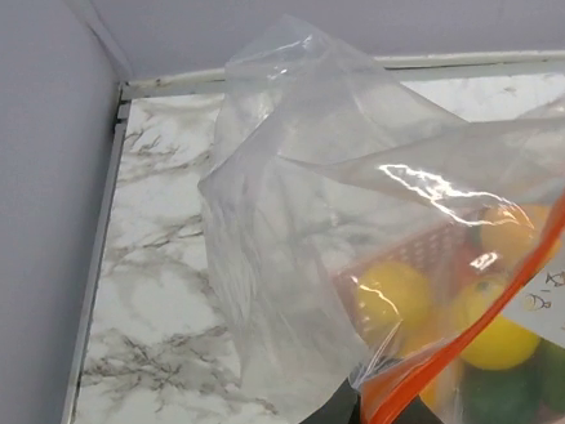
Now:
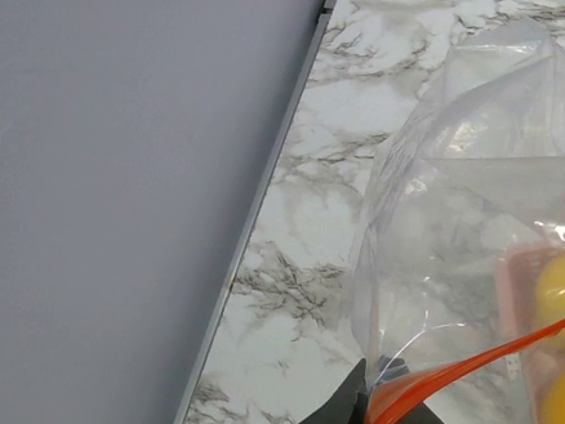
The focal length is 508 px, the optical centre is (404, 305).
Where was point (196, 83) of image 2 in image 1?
[5, 196]
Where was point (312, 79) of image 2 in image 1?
[121, 179]
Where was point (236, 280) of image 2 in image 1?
[83, 373]
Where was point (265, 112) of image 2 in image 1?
[79, 215]
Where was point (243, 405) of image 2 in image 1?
out of view
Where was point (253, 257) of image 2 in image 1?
[97, 347]
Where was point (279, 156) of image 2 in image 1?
[103, 252]
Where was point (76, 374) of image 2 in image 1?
out of view
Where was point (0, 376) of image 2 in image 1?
out of view
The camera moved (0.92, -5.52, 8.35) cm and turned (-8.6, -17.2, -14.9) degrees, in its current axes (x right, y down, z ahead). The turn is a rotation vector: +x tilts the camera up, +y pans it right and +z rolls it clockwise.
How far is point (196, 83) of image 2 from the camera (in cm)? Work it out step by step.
Same point in image 1: (5, 196)
Lens distortion: too large to triangulate
Depth by eye ≈ 45.9 cm
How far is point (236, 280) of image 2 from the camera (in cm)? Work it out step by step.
Same point in image 1: (83, 373)
Lens distortion: small
Corrected for the turn = (83, 373) rotated by (8.6, 17.2, 14.9) degrees = (269, 237)
Shift in y = 237 − 280 = -43 px
Pixels from centre = 237 − 305 = -68 px
Depth = (focal length × move down − pixels from centre × move ahead) ÷ shift = (508 × (-5.52) − (-68) × 8.35) ÷ (-43) = (-2804.16 − (-567.8)) ÷ (-43) = -2236.36 ÷ (-43) = 52.0 cm
